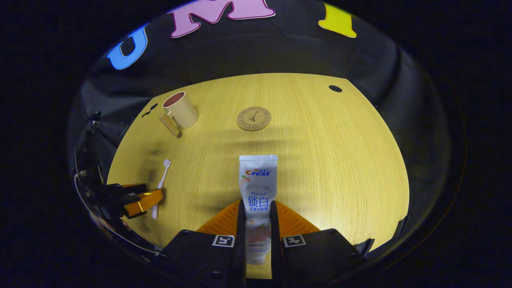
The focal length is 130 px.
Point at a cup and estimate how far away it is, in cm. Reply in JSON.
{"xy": [180, 111], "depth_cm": 30.3}
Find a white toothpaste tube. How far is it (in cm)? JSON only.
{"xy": [258, 165], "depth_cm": 14.6}
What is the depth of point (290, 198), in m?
0.218
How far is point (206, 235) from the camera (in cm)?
6.5
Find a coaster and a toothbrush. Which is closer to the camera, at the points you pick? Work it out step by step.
Coaster: pixel (255, 117), depth ≈ 34.7 cm
Toothbrush: pixel (168, 161), depth ≈ 28.3 cm
Depths: 28.3 < 34.7
Closer: toothbrush
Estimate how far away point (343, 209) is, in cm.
18.3
